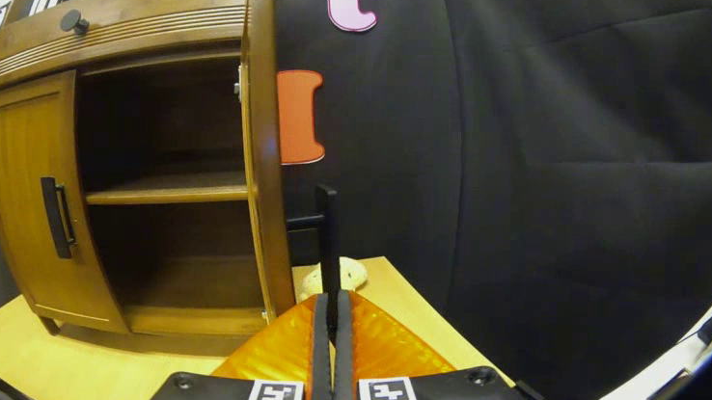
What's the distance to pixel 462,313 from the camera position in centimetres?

110.1 cm

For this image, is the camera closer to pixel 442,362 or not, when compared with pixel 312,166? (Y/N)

Y

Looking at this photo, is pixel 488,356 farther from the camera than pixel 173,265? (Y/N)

Y

